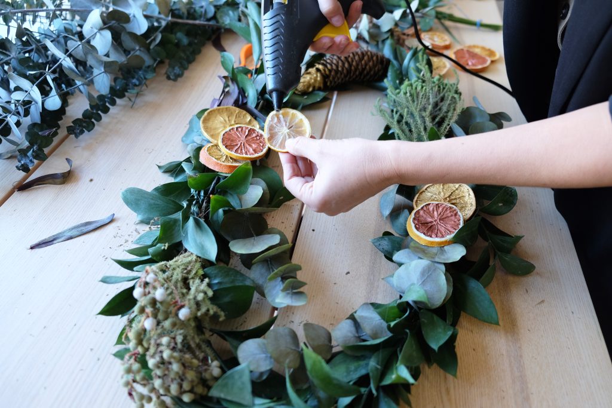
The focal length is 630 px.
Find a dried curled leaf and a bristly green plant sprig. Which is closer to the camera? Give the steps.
Dried curled leaf: pixel (72, 232), depth ≈ 61.9 cm
Bristly green plant sprig: pixel (421, 102), depth ≈ 70.8 cm
Comparison: 61.9 < 70.8
Answer: dried curled leaf
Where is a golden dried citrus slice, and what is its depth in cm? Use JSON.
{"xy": [449, 197], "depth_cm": 63.6}
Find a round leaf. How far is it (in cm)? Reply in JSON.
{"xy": [438, 252], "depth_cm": 58.4}
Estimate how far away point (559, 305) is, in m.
0.588
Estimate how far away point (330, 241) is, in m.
0.634
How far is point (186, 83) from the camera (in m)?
0.812
